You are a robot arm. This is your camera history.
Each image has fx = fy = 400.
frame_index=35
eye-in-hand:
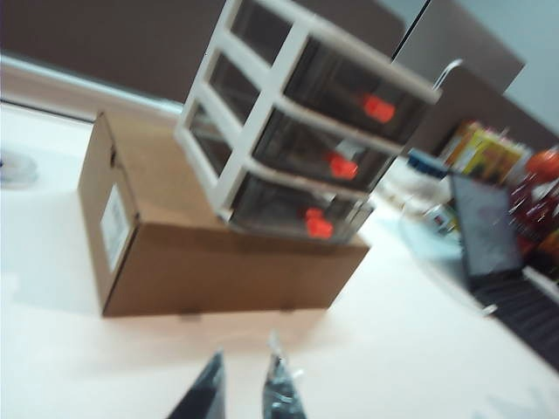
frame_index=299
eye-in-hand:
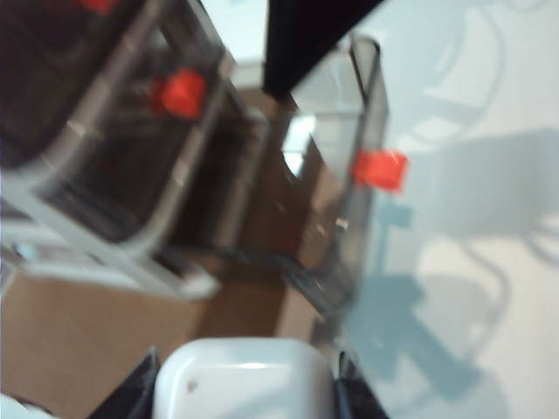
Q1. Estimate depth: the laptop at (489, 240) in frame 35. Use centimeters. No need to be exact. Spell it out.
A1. Seventy-six centimetres

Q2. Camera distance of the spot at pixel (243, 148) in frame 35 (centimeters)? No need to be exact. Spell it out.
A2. Twenty-nine centimetres

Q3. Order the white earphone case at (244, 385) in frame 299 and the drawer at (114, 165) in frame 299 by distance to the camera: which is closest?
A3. The white earphone case

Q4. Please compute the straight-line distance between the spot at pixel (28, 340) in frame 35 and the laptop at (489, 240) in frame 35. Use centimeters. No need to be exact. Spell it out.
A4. Seventy-five centimetres

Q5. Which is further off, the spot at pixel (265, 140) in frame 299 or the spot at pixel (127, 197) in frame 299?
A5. The spot at pixel (265, 140) in frame 299

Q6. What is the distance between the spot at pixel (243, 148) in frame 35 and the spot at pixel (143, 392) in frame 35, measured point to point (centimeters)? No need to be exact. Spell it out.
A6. Eighteen centimetres

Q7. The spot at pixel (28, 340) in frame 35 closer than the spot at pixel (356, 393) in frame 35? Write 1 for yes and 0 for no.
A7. 1

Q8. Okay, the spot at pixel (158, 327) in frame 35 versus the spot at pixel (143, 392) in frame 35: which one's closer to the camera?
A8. The spot at pixel (143, 392) in frame 35

